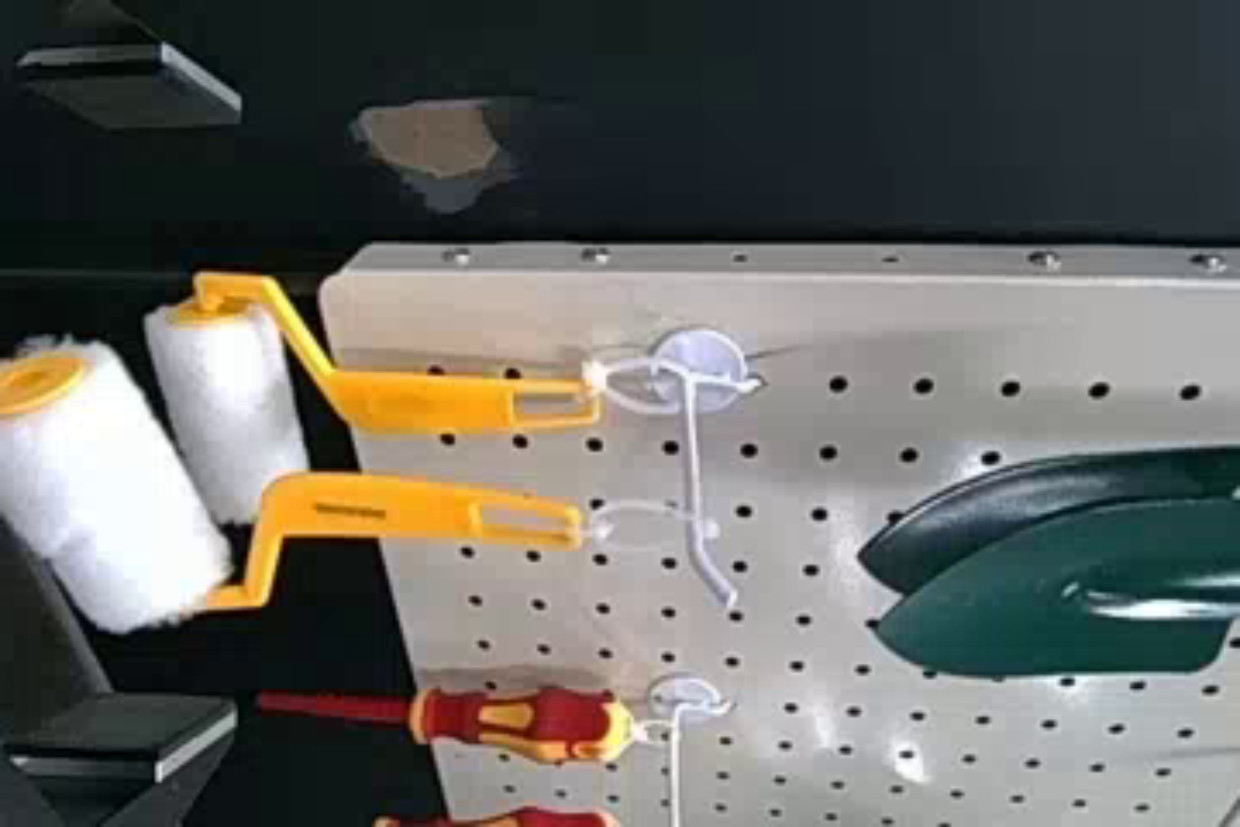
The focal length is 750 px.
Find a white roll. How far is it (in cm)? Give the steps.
Position in the image: (87, 484)
Edge pixels: (14, 360), (166, 619)
Apparent size = sqrt((166 - 14)**2 + (619 - 360)**2) = 300 px
Actual size ~ 8.3 cm
Distance = focal length * actual size / apparent size = 750 * 8.3 / 300 = 20.8 cm
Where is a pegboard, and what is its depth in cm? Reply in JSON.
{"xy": [959, 360], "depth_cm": 25.3}
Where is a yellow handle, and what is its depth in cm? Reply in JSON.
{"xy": [404, 404], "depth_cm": 26.1}
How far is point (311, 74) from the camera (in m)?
0.28
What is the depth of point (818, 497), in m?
0.29
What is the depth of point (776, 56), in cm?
25.2
